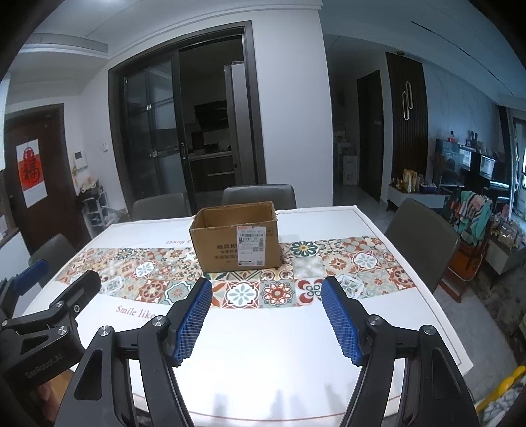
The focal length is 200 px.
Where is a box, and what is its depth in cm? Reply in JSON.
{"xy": [232, 237], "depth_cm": 52.1}
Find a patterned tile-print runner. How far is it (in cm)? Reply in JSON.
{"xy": [163, 275], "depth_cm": 57.7}
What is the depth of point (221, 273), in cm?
57.1
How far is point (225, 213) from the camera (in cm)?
64.5
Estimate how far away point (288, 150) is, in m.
1.600
